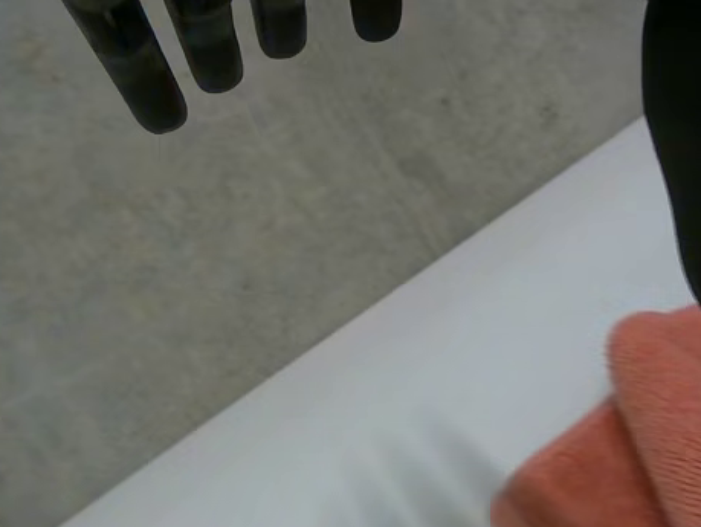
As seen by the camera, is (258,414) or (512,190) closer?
(258,414)

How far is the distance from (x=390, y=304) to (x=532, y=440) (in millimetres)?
364

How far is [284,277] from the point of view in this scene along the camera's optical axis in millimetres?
675

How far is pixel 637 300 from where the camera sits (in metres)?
0.360

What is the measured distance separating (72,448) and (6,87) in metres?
0.367

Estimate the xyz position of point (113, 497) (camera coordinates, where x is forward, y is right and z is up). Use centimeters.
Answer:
(62.3, -23.9, -23.8)

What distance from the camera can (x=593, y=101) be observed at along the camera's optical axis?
0.740m

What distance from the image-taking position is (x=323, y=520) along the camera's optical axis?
352 millimetres

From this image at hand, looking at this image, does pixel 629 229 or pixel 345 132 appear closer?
pixel 629 229

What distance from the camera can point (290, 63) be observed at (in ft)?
2.143

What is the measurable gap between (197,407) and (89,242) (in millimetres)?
208

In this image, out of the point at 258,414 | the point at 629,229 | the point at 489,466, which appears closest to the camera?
the point at 489,466

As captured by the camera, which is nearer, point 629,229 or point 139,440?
point 629,229

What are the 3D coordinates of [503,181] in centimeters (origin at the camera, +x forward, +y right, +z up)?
(72.3, 18.7, 10.1)

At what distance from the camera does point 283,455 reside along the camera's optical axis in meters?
0.466

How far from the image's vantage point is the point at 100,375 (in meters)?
0.641

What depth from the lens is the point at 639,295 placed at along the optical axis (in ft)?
1.196

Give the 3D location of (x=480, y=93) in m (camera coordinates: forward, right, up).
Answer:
(0.705, 0.155, 0.202)

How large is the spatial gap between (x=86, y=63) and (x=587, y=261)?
511mm

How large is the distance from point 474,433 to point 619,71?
1.960 ft

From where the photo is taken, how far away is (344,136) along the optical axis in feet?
2.214

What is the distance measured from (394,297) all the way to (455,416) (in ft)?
1.018

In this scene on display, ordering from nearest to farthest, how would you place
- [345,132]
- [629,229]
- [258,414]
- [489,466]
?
[489,466], [629,229], [258,414], [345,132]
